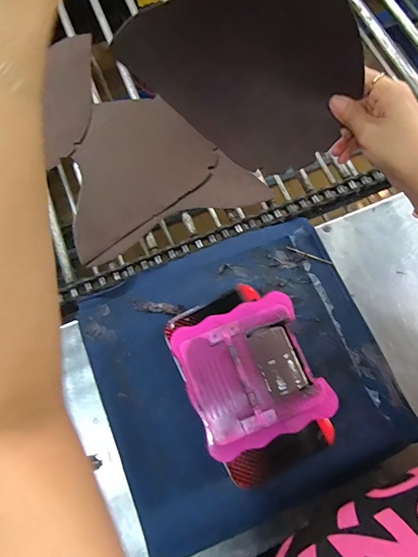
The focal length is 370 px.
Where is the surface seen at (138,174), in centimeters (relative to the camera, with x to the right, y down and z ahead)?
(-10.1, -14.9, 53.5)

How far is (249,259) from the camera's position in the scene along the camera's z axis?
1.515ft

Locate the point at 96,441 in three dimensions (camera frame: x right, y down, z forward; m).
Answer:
(-0.121, 0.176, 0.404)

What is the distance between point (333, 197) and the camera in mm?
511

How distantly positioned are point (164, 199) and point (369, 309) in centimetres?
30.2

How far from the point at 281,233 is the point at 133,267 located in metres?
0.195

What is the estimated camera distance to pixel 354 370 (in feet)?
1.384

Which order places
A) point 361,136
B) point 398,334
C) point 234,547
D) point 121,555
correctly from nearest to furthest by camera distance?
1. point 121,555
2. point 361,136
3. point 234,547
4. point 398,334

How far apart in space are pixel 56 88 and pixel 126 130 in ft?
0.414

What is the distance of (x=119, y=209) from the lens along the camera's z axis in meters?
0.513

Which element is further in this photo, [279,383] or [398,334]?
[398,334]

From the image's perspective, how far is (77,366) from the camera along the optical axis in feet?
1.410

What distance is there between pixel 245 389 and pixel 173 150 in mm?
380

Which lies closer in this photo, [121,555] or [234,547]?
[121,555]

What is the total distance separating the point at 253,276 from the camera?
0.453 m

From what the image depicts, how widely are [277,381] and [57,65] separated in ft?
1.865

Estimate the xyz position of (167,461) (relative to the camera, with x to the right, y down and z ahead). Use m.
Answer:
(-0.044, 0.195, 0.399)

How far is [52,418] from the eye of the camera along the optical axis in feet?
0.696

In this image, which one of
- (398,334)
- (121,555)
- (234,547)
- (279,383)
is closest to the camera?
(121,555)

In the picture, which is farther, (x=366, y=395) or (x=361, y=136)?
(x=366, y=395)

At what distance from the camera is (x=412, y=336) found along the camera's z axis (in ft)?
1.453

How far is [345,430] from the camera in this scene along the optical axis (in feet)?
1.305

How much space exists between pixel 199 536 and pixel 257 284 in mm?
271
